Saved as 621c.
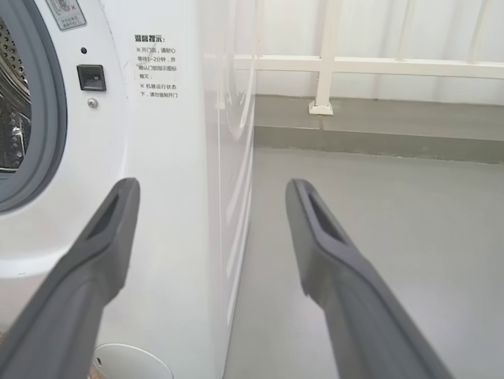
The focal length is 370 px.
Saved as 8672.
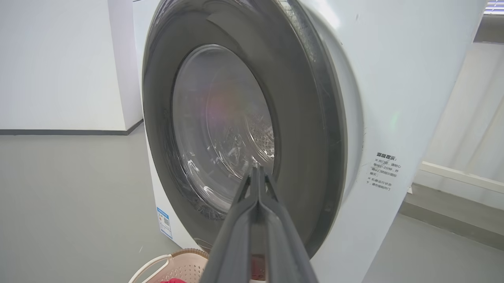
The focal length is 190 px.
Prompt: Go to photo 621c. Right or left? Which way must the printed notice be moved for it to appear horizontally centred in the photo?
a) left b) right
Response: b

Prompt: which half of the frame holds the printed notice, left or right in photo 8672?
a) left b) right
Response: b

